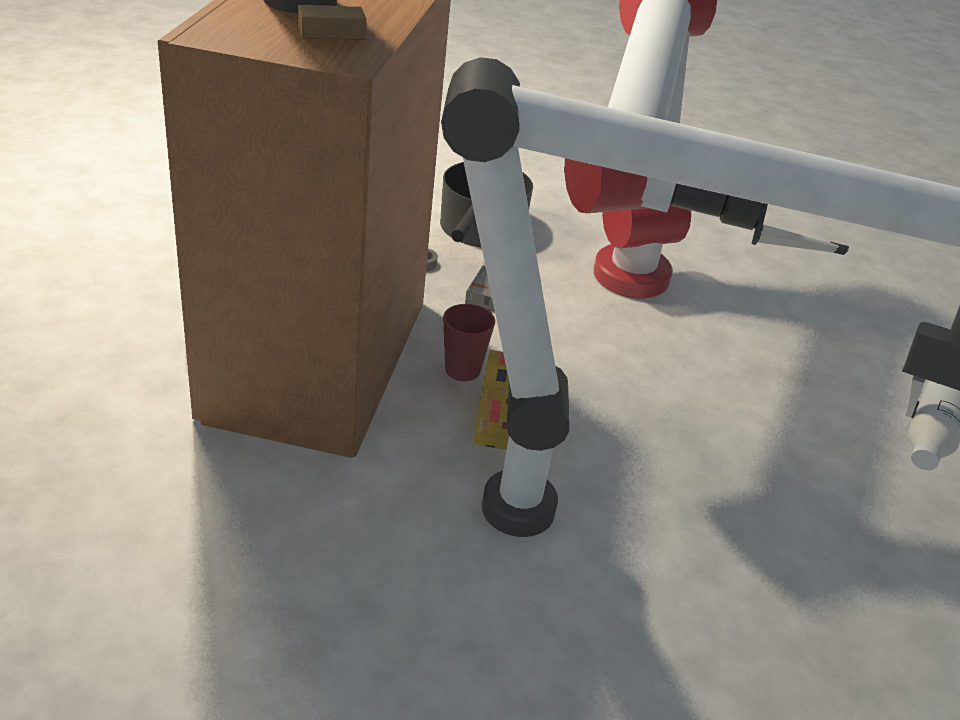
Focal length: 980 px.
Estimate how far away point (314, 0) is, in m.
1.143
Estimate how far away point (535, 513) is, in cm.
125.0
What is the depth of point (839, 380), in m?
1.612
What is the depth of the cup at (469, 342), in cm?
149.6
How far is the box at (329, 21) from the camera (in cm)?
108.2
